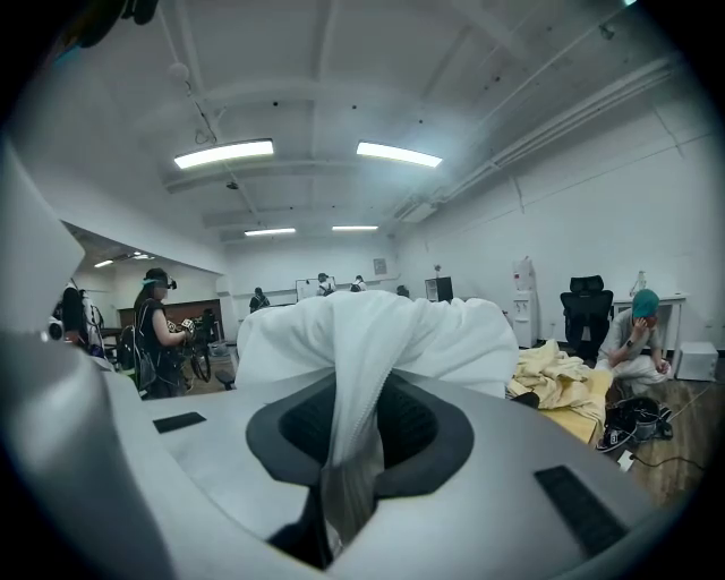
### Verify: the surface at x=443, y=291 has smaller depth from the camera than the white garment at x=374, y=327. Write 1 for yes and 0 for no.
0

